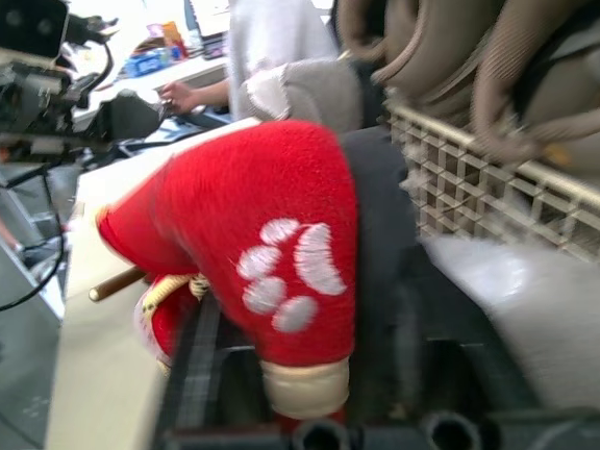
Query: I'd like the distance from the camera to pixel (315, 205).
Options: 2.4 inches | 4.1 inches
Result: 2.4 inches
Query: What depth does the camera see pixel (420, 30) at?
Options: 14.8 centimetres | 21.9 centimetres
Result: 14.8 centimetres
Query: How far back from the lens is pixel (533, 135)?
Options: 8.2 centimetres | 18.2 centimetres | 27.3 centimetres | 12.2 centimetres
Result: 12.2 centimetres
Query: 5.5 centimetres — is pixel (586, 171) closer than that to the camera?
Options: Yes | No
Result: No
